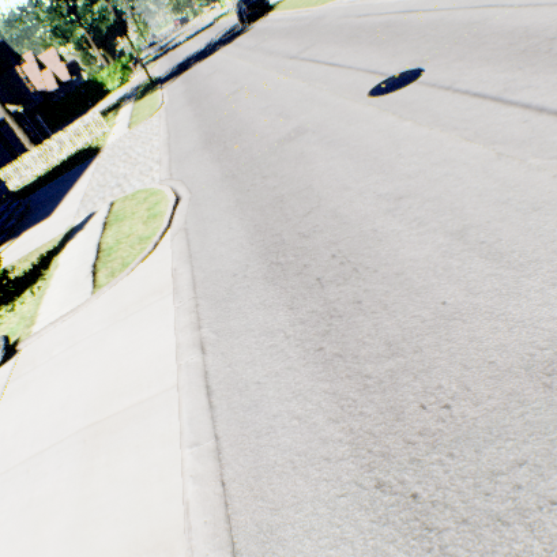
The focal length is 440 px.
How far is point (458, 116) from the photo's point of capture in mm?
7276

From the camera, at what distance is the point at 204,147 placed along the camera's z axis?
41.6ft

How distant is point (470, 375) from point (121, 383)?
397 cm

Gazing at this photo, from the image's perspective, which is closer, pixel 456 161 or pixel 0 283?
pixel 456 161

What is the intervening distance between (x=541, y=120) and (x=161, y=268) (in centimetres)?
582

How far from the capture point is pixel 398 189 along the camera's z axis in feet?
20.6

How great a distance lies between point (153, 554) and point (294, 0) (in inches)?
1353

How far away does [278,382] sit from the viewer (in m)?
4.30

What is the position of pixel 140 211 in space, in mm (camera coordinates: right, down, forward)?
(-3361, -1580, 10436)

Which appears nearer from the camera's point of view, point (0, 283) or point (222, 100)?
point (0, 283)

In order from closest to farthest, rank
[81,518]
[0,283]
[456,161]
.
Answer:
[81,518], [456,161], [0,283]

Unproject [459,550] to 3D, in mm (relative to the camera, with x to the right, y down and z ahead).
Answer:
(1083, 1651, 2608)

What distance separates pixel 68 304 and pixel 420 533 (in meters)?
7.26

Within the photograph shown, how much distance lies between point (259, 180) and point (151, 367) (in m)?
4.77

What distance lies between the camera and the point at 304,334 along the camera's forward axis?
471 centimetres

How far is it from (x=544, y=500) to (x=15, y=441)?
5.77 m

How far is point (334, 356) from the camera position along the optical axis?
4286 mm

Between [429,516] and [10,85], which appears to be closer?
[429,516]

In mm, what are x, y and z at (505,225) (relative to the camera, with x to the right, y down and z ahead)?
(2287, -509, 4821)

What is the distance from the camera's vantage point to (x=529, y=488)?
109 inches

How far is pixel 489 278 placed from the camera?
4318 millimetres

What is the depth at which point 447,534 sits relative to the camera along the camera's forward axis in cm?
270

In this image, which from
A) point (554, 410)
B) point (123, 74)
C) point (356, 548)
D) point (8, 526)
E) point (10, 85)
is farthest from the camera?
point (123, 74)
